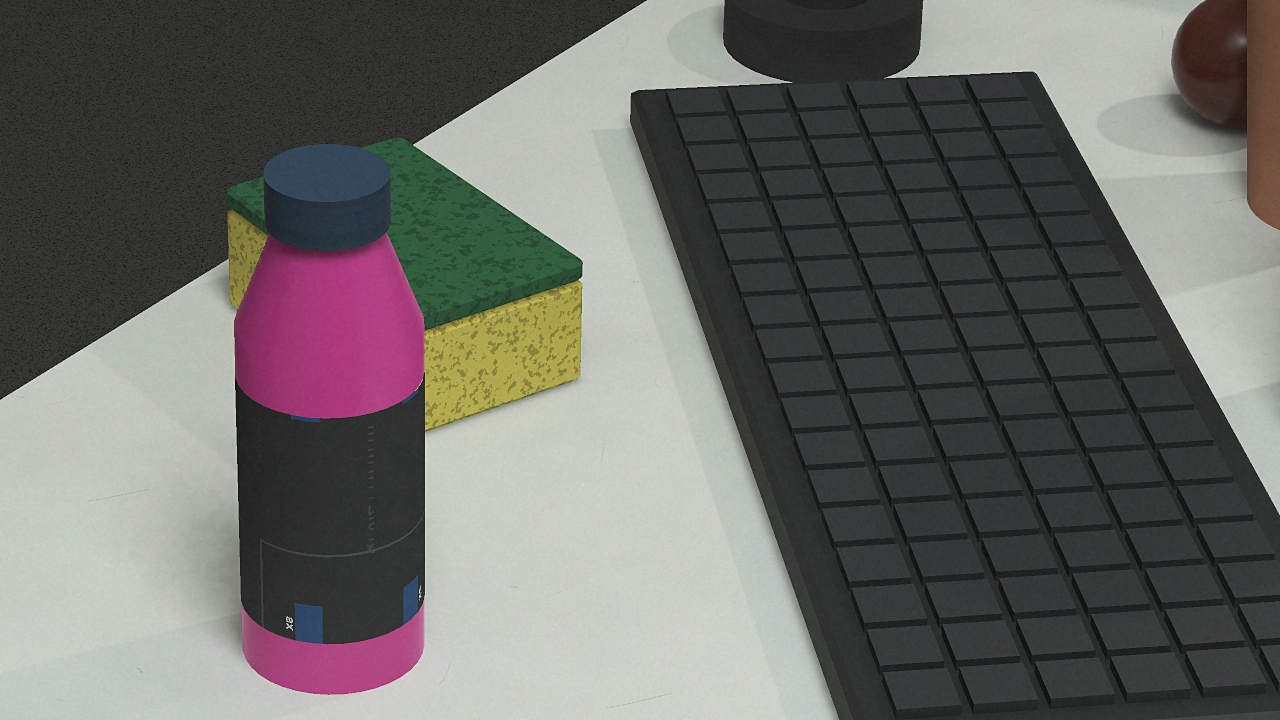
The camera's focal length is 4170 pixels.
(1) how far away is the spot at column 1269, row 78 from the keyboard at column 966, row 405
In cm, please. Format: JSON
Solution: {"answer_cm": 17.4}
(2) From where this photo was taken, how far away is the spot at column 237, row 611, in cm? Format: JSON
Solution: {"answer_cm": 106.0}
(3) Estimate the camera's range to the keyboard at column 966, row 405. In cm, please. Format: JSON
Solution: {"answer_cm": 112.6}
